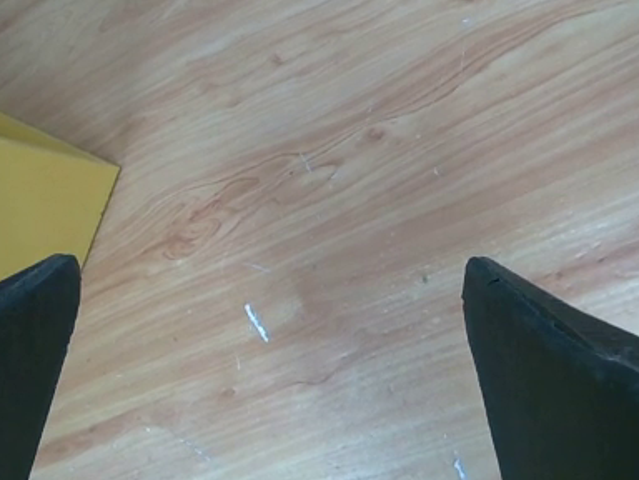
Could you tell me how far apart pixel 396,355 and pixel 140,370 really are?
Roughly 0.173m.
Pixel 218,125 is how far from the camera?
It's about 0.420m away.
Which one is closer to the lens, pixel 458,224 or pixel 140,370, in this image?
Pixel 458,224 is nearer the lens.
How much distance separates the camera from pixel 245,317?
Depth: 0.407m.
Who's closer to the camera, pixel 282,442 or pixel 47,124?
Closer: pixel 282,442
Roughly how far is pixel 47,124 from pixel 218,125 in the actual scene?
My estimate is 0.145m.
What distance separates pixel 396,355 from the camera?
Maybe 0.374m.
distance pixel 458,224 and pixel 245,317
Straight line: 0.142m.
